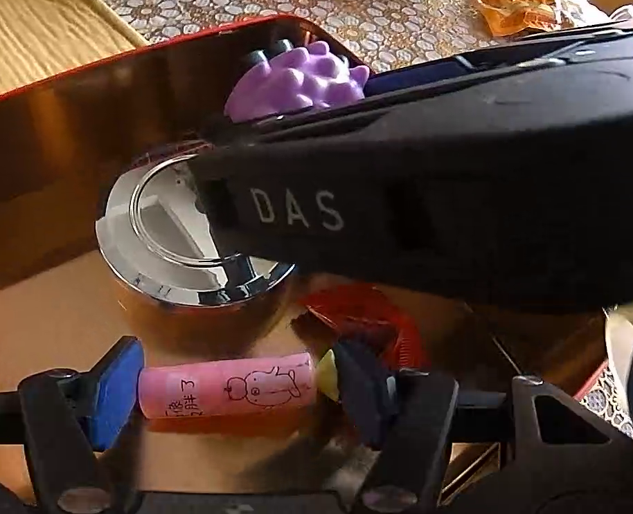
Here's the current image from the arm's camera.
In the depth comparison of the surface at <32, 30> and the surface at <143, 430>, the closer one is the surface at <143, 430>.
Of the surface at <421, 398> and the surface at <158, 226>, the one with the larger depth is the surface at <158, 226>.
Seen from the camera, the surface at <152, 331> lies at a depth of 175 millimeters.
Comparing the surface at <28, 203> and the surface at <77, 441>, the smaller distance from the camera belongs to the surface at <77, 441>.
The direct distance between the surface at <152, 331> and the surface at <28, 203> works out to 78 millimeters.
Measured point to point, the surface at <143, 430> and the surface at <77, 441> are 95 millimeters apart.
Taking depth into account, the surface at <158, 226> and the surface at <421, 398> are 109 millimeters apart.
